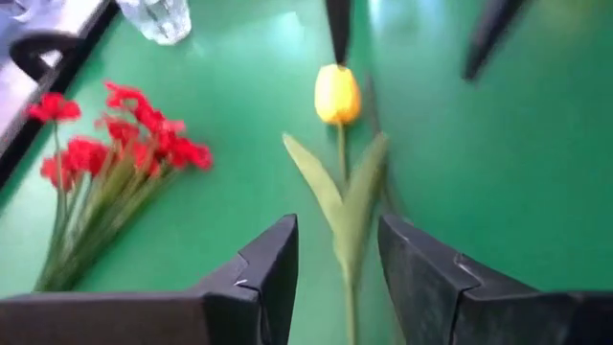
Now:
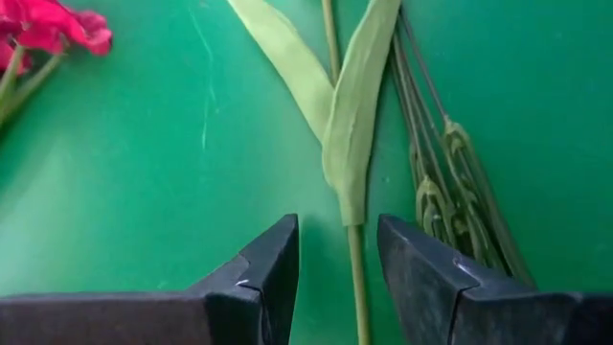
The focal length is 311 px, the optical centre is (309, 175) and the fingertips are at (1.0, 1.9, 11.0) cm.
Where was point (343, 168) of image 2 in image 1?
[347, 245]
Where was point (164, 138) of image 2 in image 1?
[239, 224]
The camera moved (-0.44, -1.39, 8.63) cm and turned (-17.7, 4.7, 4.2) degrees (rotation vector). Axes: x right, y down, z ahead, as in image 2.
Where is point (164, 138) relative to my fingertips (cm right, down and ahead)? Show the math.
In image 1: (239, 224)
Lens distortion: small
Corrected for the turn = (239, 224) rotated by (17.7, -4.7, -4.2) degrees = (212, 133)
Disparity in x = 212 - 164 = 48 px
Pixels from centre = 212 - 309 = -97 px
Depth = (focal length × move right - pixels from centre × move ahead) / disparity = (311 × (-0.44) - (-97) × 8.63) / 48 = (-136.84 - (-837.11)) / 48 = 700.27 / 48 = 14.6 cm
Right of the camera = (x - centre x) × depth / focal length = (164 - 309) × 14.6 / 311 = -6.8 cm
Down from the camera = (y - centre y) × depth / focal length = (138 - 175) × 14.6 / 311 = -1.7 cm
Offset = (right, down, depth) - fingertips = (-6.8, -1.7, 14.6) - (1.0, 1.9, 11.0) = (-7.8, -3.6, 3.6) cm
Between the fingers? no
